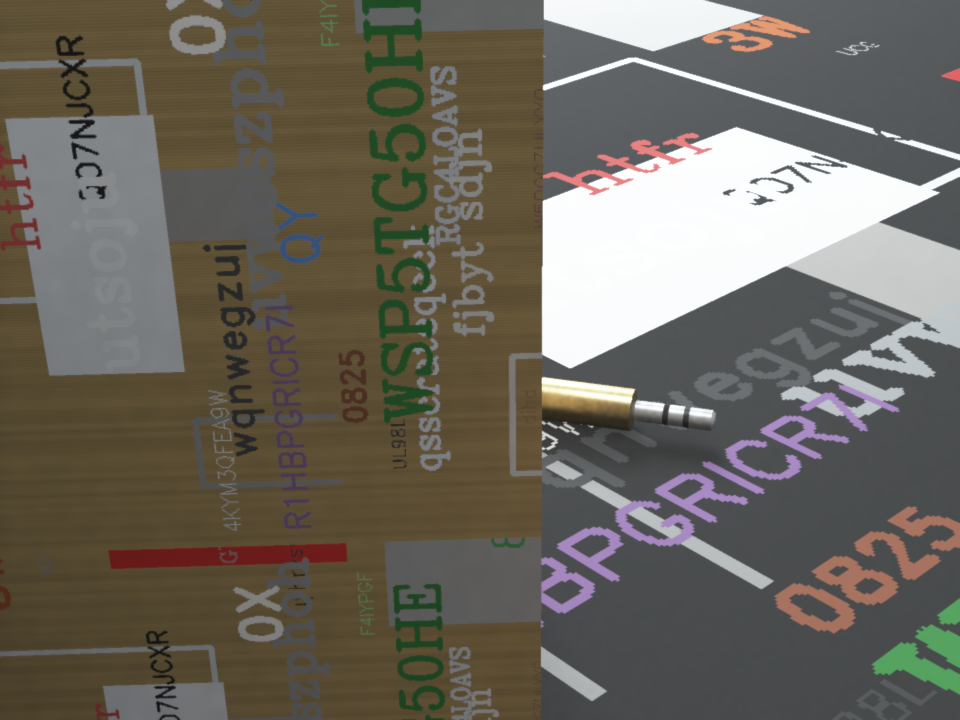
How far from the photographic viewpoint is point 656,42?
17.92 inches

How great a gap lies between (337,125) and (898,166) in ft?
0.90

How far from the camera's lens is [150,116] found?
115mm

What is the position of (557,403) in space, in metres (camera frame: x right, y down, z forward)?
(0.013, 0.007, 0.263)

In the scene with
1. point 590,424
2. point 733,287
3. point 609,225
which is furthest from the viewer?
point 609,225

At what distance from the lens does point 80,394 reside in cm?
12.7

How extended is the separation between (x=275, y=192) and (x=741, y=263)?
0.21 metres

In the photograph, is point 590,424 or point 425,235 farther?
point 590,424

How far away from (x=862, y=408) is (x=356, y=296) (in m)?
0.17

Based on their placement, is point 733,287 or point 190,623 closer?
point 190,623

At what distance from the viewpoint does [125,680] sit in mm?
141

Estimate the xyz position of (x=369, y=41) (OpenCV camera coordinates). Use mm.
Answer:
(-8, -23, 113)

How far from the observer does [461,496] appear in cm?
13.3

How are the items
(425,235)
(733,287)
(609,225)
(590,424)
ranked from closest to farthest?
(425,235) → (590,424) → (733,287) → (609,225)

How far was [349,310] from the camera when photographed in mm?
124

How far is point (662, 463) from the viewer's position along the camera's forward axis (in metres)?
0.26

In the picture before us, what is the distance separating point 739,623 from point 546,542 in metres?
0.03

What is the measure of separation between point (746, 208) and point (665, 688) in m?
0.16

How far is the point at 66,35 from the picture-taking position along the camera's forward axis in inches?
4.42

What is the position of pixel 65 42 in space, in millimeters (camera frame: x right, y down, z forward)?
(-30, -23, 113)

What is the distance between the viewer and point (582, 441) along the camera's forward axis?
261mm
